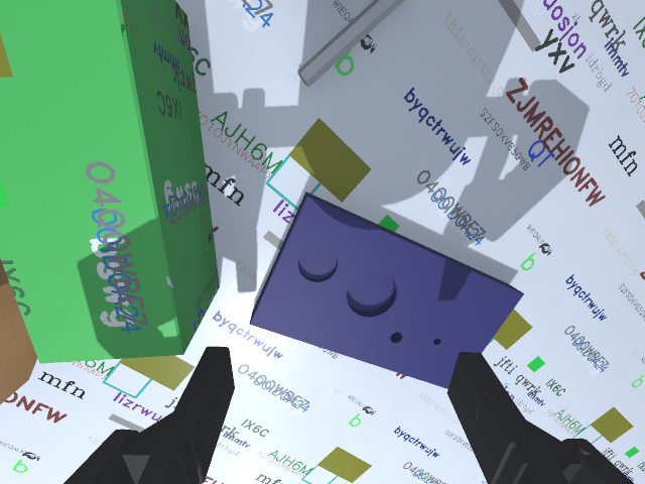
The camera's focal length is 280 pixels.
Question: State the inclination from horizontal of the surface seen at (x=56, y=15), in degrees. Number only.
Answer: 0

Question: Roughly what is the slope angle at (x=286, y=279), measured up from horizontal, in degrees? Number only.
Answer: 0

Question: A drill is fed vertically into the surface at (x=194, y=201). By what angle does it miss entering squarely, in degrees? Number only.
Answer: 90

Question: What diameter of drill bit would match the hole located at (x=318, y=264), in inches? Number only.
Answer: 0.8

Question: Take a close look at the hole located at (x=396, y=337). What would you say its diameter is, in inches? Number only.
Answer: 0.3

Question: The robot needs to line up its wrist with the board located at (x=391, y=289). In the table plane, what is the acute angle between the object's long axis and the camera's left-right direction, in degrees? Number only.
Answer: 25

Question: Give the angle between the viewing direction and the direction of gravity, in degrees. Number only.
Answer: 19

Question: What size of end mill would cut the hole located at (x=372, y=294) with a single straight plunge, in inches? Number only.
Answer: 1.1

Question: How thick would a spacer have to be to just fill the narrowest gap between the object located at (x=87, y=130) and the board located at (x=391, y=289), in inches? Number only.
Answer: 0.9

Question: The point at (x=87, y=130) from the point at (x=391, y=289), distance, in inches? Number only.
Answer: 5.9

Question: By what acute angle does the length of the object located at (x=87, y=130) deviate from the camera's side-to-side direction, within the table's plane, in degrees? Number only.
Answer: 90

